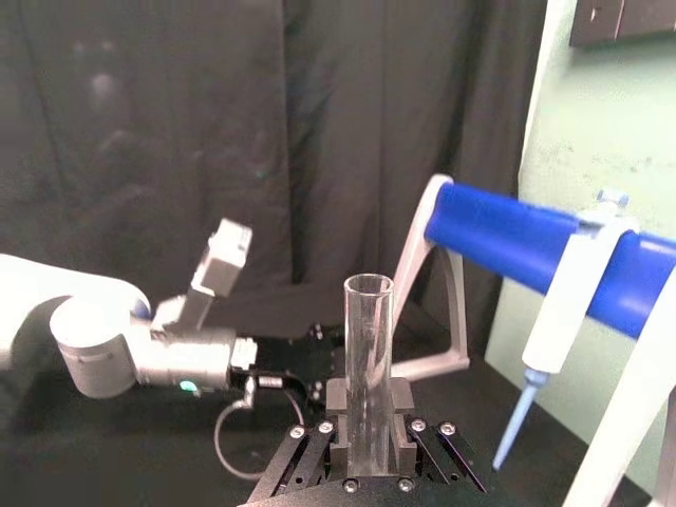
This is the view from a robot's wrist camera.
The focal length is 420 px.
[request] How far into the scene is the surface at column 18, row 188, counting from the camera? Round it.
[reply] 26 inches from the camera.
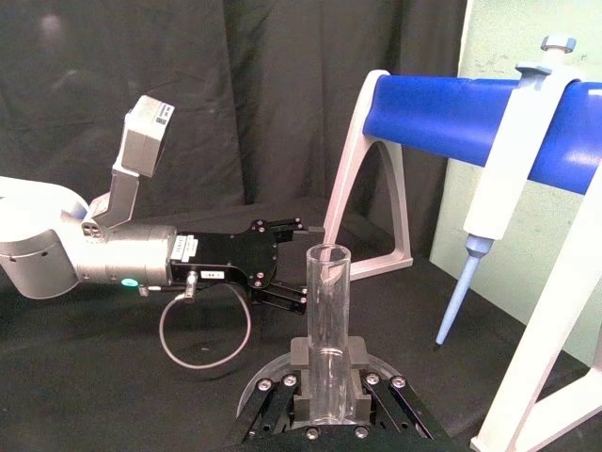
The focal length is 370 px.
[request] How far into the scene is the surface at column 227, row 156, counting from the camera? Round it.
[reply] 29 inches from the camera.
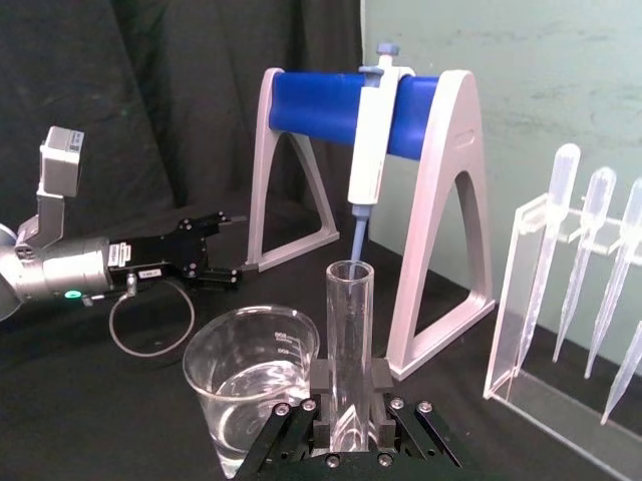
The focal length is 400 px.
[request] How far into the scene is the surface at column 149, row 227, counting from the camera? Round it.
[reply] 30 inches from the camera.
